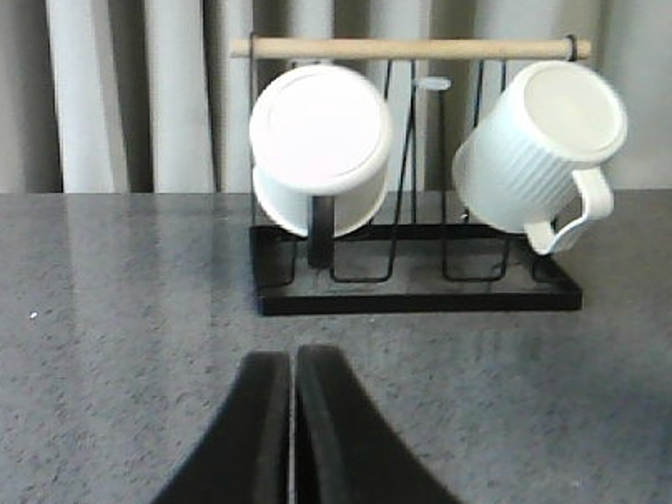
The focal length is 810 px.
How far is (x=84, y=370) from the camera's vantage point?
478 millimetres

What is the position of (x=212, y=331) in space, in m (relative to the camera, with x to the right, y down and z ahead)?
(-0.079, 0.051, 0.523)

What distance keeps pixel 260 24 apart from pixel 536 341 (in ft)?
1.216

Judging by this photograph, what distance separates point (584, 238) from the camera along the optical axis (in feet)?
2.267

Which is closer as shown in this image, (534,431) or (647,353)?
(534,431)

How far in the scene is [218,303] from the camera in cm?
55.7

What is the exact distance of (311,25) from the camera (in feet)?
2.292

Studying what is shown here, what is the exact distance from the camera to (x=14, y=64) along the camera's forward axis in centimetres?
71.0

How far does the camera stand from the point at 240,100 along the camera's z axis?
28.38 inches

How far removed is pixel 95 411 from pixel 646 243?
0.464 meters

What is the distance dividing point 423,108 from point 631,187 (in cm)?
24.9

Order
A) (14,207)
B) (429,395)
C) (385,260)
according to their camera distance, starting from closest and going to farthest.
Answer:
(429,395) < (385,260) < (14,207)

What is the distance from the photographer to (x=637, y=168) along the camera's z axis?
0.814 metres

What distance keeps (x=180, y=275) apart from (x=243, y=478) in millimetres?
524

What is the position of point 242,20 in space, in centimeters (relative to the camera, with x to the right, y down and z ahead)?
(-8.1, -19.8, 68.8)

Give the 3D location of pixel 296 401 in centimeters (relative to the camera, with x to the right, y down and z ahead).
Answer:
(-0.5, 1.9, 10.7)

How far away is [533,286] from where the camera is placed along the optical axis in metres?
0.586

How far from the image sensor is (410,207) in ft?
2.384

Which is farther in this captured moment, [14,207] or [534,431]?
[14,207]

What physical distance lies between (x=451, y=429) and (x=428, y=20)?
1.354 feet

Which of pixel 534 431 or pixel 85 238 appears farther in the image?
pixel 85 238

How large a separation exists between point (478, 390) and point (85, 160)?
43.7 cm

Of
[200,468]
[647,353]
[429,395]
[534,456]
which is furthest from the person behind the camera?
[647,353]
